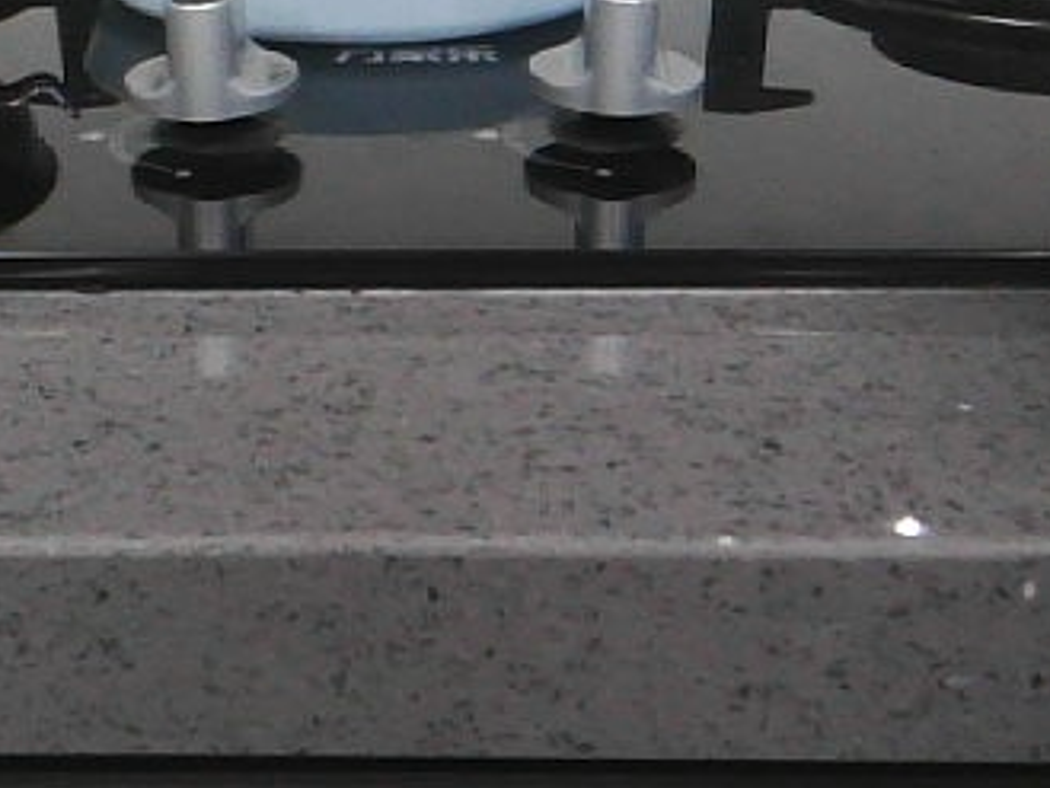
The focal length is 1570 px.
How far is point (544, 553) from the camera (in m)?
0.233
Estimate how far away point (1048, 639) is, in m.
0.237
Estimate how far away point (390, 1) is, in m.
0.424
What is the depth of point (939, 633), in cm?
23.7
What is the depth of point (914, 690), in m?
0.241
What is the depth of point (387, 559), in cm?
23.4
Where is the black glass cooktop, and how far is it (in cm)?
(394, 167), 85.2 cm
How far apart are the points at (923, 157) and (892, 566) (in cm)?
65.3
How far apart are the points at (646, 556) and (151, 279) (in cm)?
12.5
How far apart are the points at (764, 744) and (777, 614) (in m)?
0.024
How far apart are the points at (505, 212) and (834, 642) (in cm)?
62.7
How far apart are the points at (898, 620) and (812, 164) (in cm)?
62.9
